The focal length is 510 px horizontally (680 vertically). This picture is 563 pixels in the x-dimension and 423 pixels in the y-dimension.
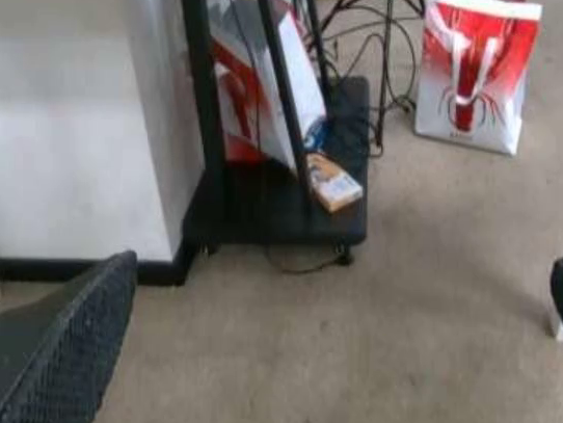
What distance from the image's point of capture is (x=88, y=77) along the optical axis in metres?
0.96

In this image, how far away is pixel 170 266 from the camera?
1.12 metres

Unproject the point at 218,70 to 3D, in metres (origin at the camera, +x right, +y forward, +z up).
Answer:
(-0.135, 1.115, 0.228)

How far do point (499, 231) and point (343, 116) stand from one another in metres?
0.49

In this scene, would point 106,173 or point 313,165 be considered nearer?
point 106,173

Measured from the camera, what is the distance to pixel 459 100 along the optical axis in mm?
1382

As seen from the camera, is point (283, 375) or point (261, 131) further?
point (261, 131)

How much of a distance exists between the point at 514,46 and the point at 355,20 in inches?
39.18

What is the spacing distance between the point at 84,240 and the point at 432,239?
792 mm

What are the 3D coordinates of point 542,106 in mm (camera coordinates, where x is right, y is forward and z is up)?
(837, 1593, 251)

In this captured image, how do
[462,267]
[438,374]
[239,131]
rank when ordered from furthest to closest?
[239,131]
[462,267]
[438,374]

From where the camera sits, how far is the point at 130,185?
104.9cm

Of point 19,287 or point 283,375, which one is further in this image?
point 19,287

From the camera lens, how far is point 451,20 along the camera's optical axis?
1359 millimetres

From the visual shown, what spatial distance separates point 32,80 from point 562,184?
49.14 inches

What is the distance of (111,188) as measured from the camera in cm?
106.1

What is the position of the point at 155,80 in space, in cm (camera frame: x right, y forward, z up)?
(-25.1, 103.1, 19.5)

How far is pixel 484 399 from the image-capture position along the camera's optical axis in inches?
33.98

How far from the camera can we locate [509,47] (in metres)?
1.29

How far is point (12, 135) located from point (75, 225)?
18.1cm

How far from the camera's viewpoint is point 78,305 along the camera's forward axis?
0.09 meters

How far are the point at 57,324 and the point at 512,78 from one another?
4.643 ft

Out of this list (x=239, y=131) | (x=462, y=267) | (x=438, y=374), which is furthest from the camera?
(x=239, y=131)
